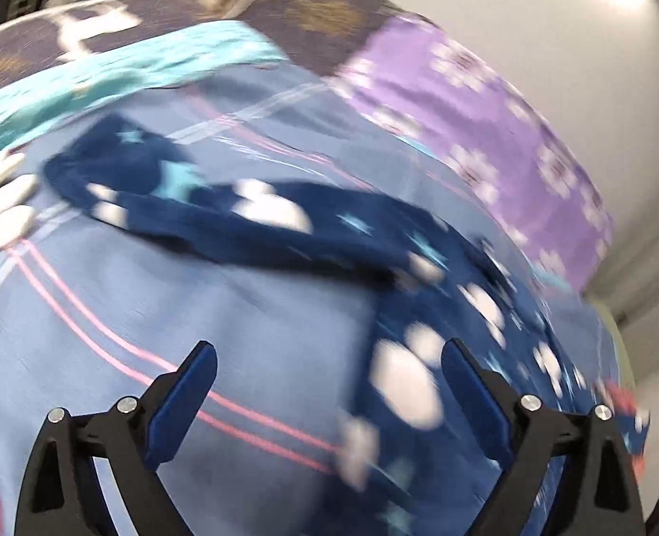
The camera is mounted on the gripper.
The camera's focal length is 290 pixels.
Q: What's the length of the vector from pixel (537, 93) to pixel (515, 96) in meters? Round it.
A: About 0.16 metres
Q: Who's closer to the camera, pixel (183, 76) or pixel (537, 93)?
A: Pixel (183, 76)
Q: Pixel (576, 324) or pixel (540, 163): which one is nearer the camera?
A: Pixel (576, 324)
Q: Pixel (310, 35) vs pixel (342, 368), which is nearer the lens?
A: Pixel (342, 368)
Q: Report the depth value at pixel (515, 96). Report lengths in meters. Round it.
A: About 0.82 metres
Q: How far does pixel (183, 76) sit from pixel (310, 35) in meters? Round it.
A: About 0.74 metres
